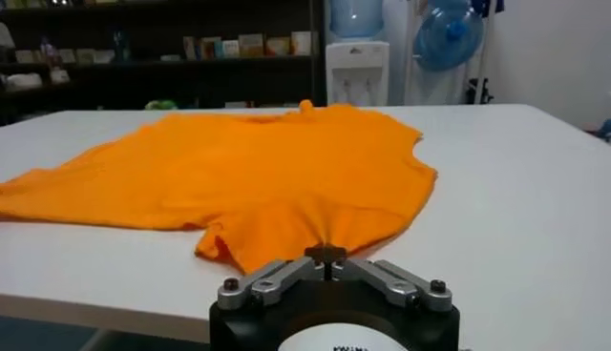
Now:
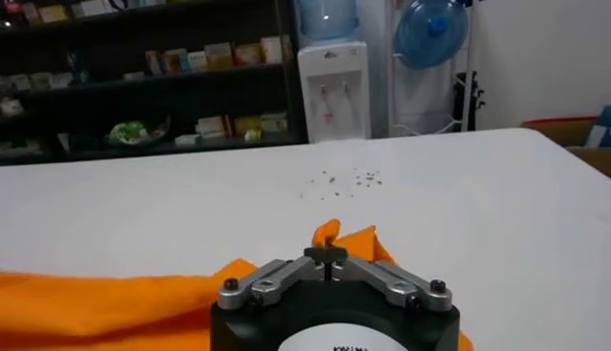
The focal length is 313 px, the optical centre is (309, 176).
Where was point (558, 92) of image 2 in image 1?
[563, 104]
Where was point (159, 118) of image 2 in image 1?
[189, 100]
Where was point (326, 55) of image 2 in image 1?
[352, 51]
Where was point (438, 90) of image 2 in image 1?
[451, 93]
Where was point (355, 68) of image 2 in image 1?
[377, 64]
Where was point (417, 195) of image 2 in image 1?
[431, 135]
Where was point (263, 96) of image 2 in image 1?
[287, 87]
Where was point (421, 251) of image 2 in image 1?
[432, 160]
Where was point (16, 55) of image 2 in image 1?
[67, 32]
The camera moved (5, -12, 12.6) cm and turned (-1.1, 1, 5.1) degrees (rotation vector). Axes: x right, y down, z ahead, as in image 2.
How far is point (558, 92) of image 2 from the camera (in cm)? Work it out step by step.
Match in image 1: (563, 104)
Lens distortion: small
With the camera's turn undone = (563, 104) rotated by (1.1, -1, -5.1) degrees = (548, 77)
Disparity in y = 77 - 92 = -15 px
Pixels from centre = 77 - 176 = -99 px
Depth = (focal length · move down - pixels from centre · move ahead) / disparity = (313 · (-12) - (-99) · 12.6) / (-15) = (-3756 - (-1247.4)) / (-15) = -2508.6 / (-15) = 167.2 cm
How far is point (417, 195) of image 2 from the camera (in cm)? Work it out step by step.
Match in image 1: (431, 135)
Lens distortion: small
With the camera's turn undone = (431, 135) rotated by (1.1, -1, -5.1) degrees = (421, 119)
Disparity in y = 119 - 195 = -76 px
Pixels from centre = 119 - 176 = -57 px
Depth = (focal length · move down - pixels from centre · move ahead) / disparity = (313 · (-12) - (-57) · 12.6) / (-76) = (-3756 - (-718.2)) / (-76) = -3037.8 / (-76) = 40.0 cm
